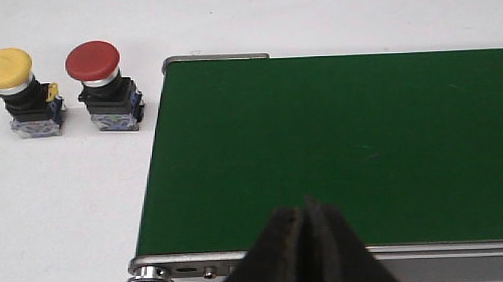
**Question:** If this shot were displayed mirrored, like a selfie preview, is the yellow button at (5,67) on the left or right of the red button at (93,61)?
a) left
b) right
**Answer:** b)

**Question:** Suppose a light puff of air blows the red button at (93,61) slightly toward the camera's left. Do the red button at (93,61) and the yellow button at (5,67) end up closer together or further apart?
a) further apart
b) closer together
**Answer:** b)

